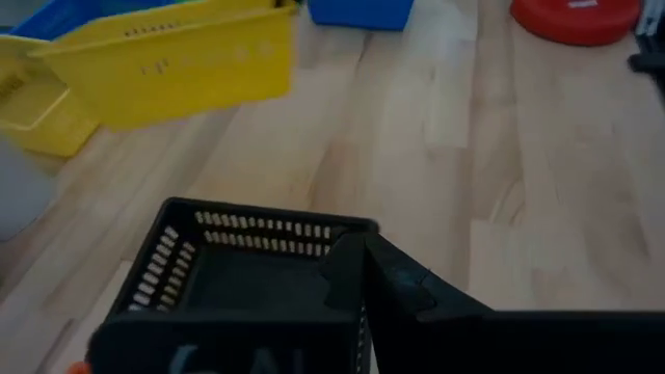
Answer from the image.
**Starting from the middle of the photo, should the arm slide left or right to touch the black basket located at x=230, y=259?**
left

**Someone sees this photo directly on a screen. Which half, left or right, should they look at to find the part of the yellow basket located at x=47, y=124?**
left

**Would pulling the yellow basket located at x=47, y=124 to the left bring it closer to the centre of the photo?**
no

